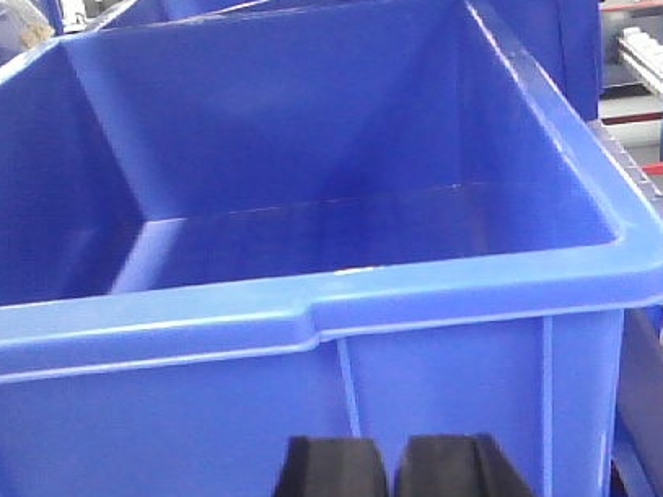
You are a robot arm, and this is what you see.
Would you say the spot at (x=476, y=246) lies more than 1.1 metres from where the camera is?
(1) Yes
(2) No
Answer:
2
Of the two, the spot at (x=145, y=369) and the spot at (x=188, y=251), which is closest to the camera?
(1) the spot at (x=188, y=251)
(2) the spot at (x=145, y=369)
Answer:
2
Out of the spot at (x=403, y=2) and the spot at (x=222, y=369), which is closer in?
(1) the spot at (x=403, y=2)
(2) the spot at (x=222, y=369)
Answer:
2
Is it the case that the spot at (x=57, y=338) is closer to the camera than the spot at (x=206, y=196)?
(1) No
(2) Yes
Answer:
2
